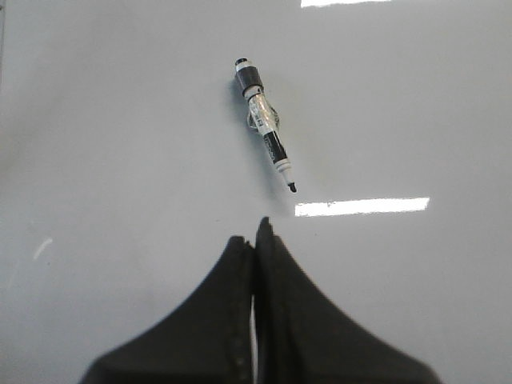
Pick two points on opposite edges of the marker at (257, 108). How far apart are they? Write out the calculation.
True size ~ 13.6 cm
Opposite edges: (236, 61), (295, 190)
Apparent size = sqrt((295 - 236)**2 + (190 - 61)**2) = 142 px
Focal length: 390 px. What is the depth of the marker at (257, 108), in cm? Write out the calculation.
Depth = focal length * true size / apparent size = 390 * 13.6 / 142 = 37.4 cm
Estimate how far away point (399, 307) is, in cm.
35.1
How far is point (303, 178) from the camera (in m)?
0.376
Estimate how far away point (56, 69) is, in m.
0.403
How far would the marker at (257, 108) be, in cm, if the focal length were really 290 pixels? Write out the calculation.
Depth = focal length * true size / apparent size = 290 * 13.6 / 142 = 27.8 cm
